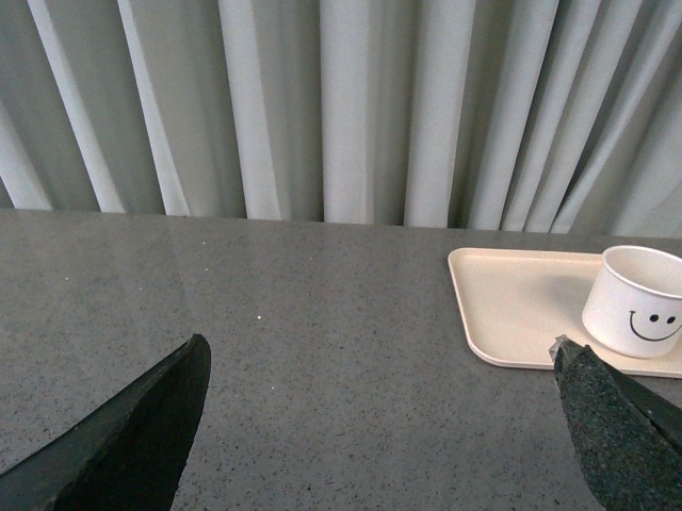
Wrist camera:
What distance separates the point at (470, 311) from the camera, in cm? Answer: 50.2 cm
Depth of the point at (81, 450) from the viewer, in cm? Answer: 6.4 cm
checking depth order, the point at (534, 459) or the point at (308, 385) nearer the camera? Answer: the point at (534, 459)
